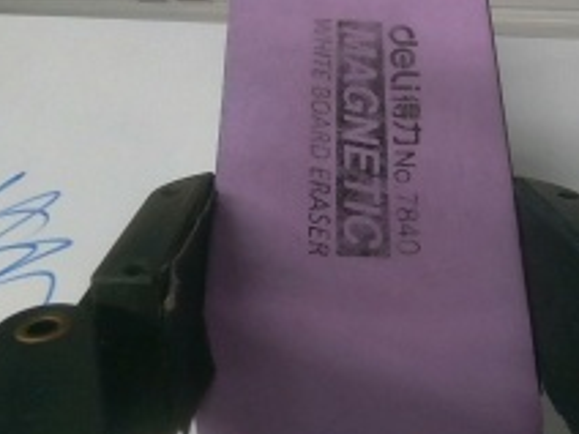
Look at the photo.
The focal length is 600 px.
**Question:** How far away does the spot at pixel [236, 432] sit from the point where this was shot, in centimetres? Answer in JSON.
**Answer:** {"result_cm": 8.6}

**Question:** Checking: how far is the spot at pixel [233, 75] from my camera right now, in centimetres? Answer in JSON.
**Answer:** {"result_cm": 10.2}

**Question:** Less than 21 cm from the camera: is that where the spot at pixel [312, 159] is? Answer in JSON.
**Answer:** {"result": true}

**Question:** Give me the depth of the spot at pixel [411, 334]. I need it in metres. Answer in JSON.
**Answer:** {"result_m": 0.086}

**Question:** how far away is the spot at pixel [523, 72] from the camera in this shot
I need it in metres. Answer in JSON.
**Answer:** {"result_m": 0.173}

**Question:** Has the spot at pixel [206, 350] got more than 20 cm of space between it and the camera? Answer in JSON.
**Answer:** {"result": false}

